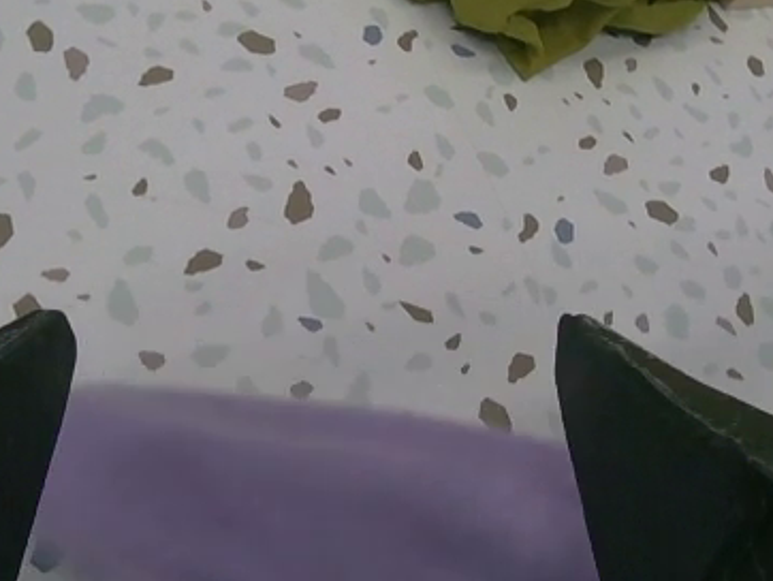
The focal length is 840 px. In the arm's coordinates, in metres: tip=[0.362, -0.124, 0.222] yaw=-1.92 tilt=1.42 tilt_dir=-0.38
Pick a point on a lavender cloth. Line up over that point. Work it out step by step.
Lavender cloth: pixel (317, 552)
Spot straight below the gripper: (188, 544)
Offset right in the picture ~ 0.049 m
Offset up in the picture ~ -0.001 m
Picture right, in the arm's axes = (cos(yaw), sin(yaw)) = (cos(-1.92), sin(-1.92)) = (-0.342, -0.940)
Picture up, in the arm's axes = (-sin(yaw), cos(yaw)) = (0.940, -0.342)
Move = offset right * picture right + offset up * picture up = 0.049 * (-0.342, -0.940) + (-0.001) * (0.940, -0.342) = (-0.018, -0.046) m
Target = tip + move = (0.362, -0.124) + (-0.018, -0.046) = (0.344, -0.170) m
Length of the move = sqrt((-0.018)**2 + (-0.046)**2) = 0.049 m
Lined up before moving (within 0.02 m)? 0.049 >= 0.02, so no
